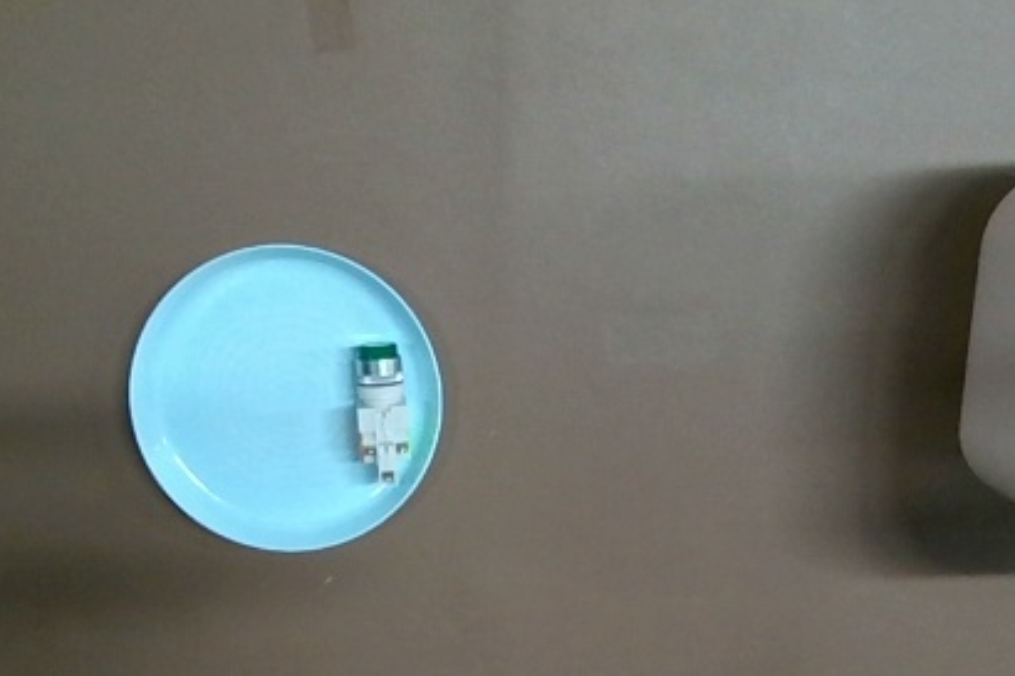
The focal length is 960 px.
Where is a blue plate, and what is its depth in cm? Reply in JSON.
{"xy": [243, 427], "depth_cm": 58.4}
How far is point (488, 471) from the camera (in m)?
0.60
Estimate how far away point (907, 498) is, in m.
0.61
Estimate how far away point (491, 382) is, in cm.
58.6
